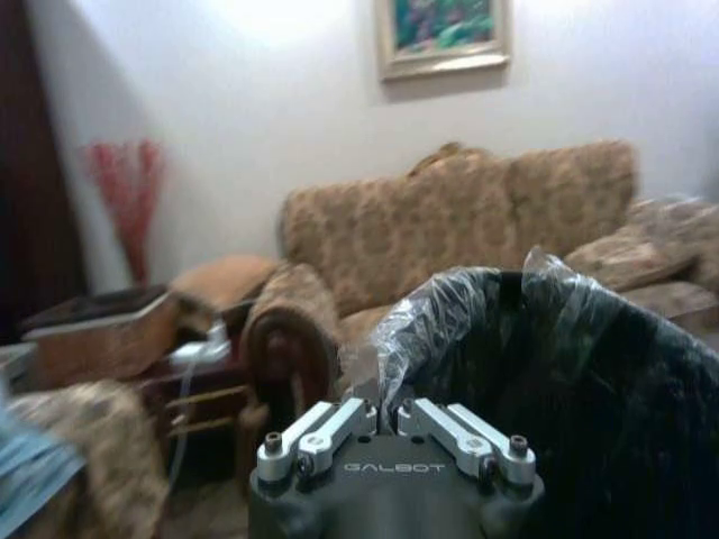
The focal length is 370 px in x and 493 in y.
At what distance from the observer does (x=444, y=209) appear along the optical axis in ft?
6.34

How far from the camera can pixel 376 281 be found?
1864 mm

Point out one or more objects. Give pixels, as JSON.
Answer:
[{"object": "bin", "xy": [561, 383]}]

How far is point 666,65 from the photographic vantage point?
2.29 m

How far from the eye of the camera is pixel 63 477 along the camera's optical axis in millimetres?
709

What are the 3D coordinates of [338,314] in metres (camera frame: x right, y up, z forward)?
(-0.131, -0.167, 1.817)

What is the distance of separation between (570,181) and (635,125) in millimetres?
787

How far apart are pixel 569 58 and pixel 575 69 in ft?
0.21

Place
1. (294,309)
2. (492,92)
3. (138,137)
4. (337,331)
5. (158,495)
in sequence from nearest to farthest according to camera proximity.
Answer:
1. (158,495)
2. (294,309)
3. (337,331)
4. (138,137)
5. (492,92)

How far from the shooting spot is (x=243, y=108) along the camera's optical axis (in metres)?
2.02

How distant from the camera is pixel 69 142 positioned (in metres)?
1.93

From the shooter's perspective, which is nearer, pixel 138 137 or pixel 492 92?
pixel 138 137

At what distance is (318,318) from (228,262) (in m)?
0.70

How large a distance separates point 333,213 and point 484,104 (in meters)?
1.08

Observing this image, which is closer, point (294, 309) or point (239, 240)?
point (294, 309)

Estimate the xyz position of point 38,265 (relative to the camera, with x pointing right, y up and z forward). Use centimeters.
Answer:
(-152.6, 1.3, 169.3)

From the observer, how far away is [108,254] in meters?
2.03

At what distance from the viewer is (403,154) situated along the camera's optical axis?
216.5cm
